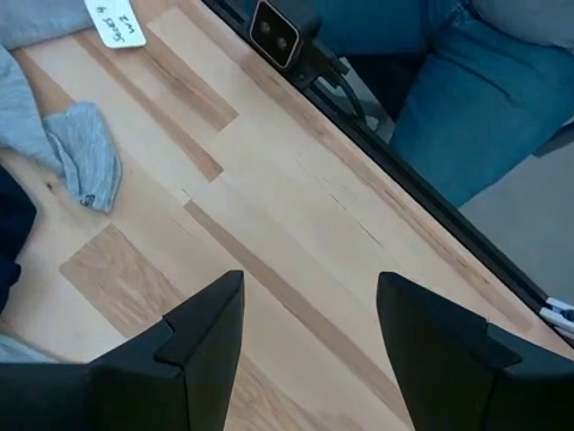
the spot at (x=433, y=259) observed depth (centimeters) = 32
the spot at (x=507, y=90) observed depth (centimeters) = 64
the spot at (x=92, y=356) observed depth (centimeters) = 25
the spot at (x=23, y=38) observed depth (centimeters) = 28
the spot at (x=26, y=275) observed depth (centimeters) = 25
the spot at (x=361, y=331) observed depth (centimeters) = 29
